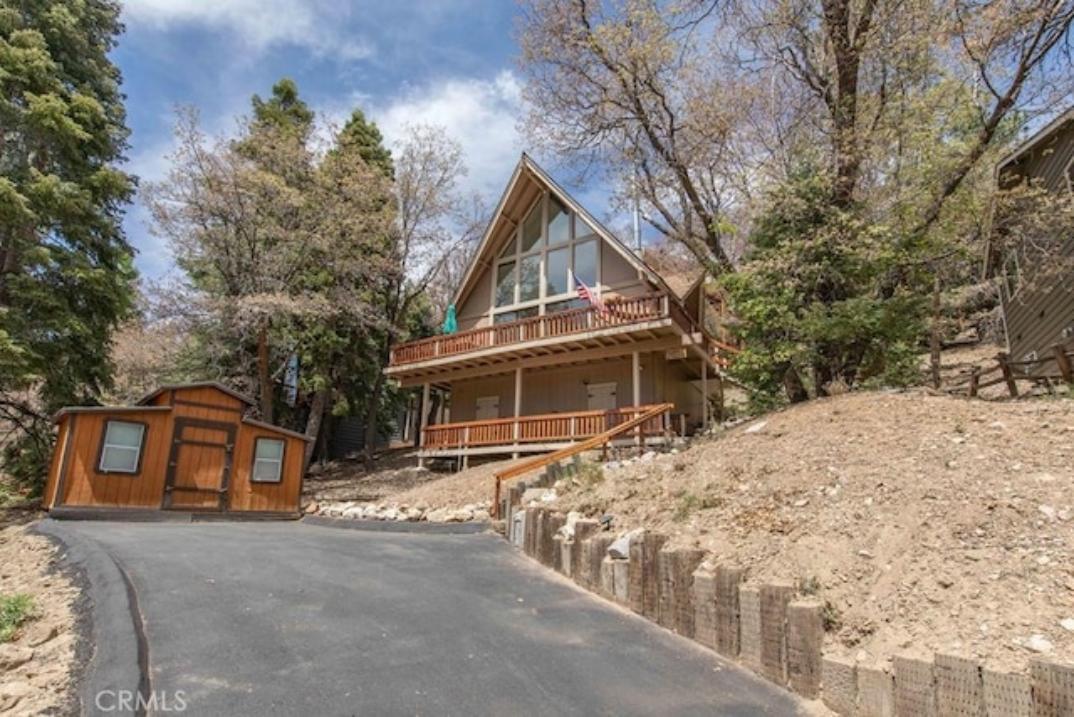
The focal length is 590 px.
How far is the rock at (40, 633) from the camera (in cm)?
462.1
